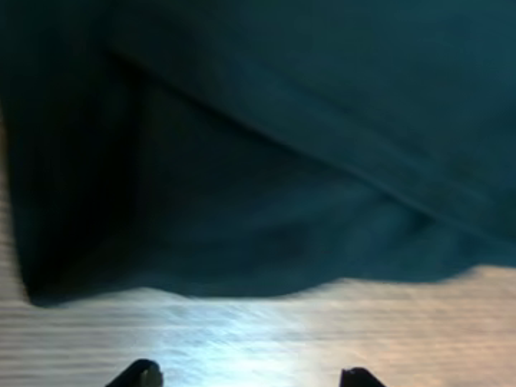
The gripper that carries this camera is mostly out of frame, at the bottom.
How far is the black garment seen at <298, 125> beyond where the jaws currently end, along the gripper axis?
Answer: approx. 0.069 metres
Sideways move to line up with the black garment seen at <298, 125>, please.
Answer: right by 0.014 metres
